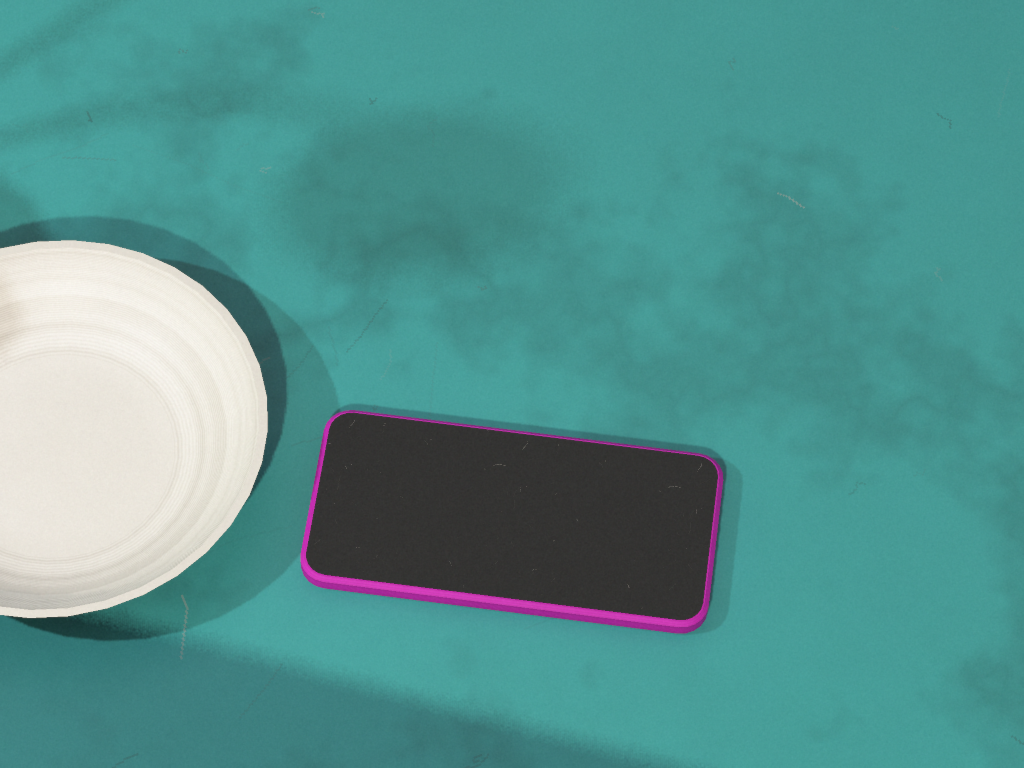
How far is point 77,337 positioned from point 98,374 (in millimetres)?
16

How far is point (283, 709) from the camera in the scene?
1109 millimetres

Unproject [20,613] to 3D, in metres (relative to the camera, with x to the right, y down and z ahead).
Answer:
(-0.165, 0.077, 1.095)

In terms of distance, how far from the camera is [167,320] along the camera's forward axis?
3.829 ft

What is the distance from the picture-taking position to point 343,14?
1.25 m

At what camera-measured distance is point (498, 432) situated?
45.44 inches

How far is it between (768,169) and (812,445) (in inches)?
4.66

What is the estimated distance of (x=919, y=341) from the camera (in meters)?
1.19

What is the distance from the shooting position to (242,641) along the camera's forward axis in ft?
3.68

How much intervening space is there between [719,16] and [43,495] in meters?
0.32

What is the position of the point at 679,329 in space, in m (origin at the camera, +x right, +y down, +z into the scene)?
(0.061, -0.020, 1.186)

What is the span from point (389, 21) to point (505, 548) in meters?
0.23

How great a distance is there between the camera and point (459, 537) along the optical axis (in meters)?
1.13

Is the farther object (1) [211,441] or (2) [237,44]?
(2) [237,44]

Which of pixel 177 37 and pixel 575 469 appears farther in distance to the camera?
pixel 177 37

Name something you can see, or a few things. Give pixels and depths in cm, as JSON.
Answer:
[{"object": "phone", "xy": [513, 521], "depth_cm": 113.7}]

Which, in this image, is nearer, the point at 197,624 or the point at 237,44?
the point at 197,624

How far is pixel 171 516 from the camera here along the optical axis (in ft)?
3.73
